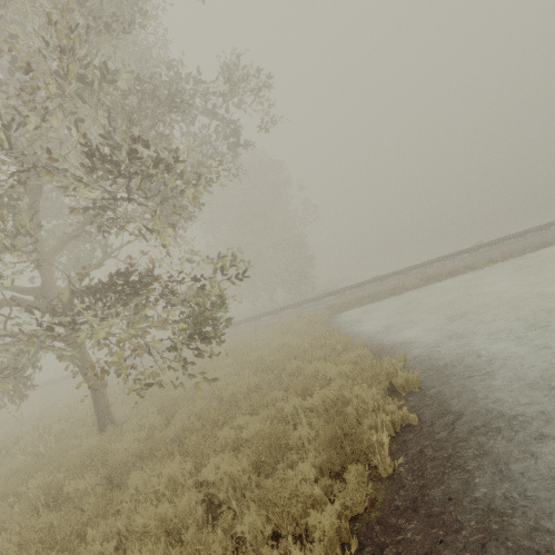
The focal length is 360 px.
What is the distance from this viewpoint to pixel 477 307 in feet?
39.7

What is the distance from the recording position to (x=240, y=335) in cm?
1910

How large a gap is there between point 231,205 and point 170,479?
27863 mm

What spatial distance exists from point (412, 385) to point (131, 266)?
6119 mm

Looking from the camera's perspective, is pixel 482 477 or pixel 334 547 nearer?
pixel 334 547

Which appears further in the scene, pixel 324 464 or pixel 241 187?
pixel 241 187

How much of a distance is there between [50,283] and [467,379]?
10.4 m

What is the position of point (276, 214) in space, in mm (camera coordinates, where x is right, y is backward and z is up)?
(-136, -31512, 5707)

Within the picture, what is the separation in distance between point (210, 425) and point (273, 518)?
3.48m

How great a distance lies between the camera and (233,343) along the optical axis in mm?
16251

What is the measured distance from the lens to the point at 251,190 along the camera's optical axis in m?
30.2

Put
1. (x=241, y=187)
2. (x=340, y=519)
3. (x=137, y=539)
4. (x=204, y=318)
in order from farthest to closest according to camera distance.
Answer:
1. (x=241, y=187)
2. (x=204, y=318)
3. (x=137, y=539)
4. (x=340, y=519)

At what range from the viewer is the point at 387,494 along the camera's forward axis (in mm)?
4279

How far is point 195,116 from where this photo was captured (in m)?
10.1

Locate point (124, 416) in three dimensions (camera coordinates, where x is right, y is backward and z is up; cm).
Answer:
(-440, -1029, -395)

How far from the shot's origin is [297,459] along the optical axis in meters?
5.28

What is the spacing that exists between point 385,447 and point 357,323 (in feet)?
36.2

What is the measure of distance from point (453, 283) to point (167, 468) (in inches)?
699

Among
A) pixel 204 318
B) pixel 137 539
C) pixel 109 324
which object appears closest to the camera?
pixel 137 539

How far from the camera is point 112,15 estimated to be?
20.9ft

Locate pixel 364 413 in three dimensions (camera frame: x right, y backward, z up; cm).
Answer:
(142, -597, -222)

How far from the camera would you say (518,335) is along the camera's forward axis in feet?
26.9

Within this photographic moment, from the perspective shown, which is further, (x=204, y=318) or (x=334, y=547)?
(x=204, y=318)
